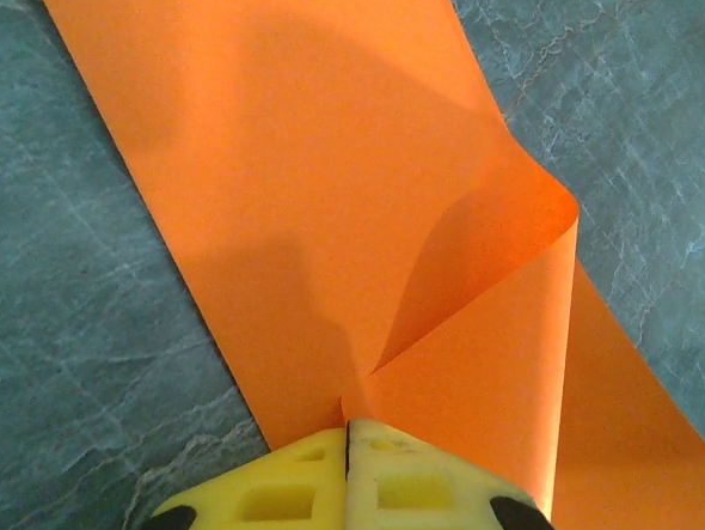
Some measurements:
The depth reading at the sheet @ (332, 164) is 10cm.
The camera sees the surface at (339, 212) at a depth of 10cm.
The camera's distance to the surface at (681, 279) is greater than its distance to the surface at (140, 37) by 8cm.
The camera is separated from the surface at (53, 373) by 7cm.
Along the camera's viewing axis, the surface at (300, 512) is 7cm out.
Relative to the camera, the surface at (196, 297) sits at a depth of 9cm.
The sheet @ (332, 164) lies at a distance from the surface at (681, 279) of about 14cm.
